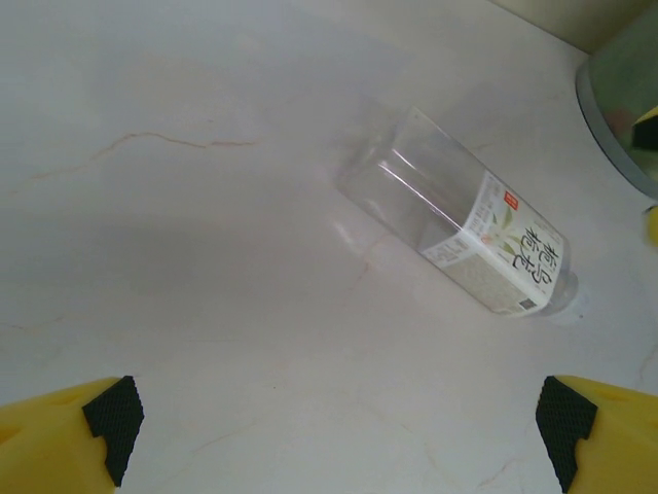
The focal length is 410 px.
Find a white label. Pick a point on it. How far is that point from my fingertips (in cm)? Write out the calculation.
Where the fingertips would meet: pixel (336, 397), depth ≈ 9.4 cm
White label: pixel (504, 257), depth ≈ 25.3 cm
Ahead = object depth - fingertip depth = 25.3 - 9.4 = 15.9 cm
Right of the fingertips ≈ 10.8 cm
Down from the fingertips ≈ -2.8 cm
Total distance = sqrt(ahead^2 + right^2 + down^2) = sqrt(15.9^2 + 10.8^2 + (-2.8)^2) = 19.4 cm
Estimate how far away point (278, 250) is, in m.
0.237
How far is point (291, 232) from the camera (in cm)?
24.6
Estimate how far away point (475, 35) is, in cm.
42.7
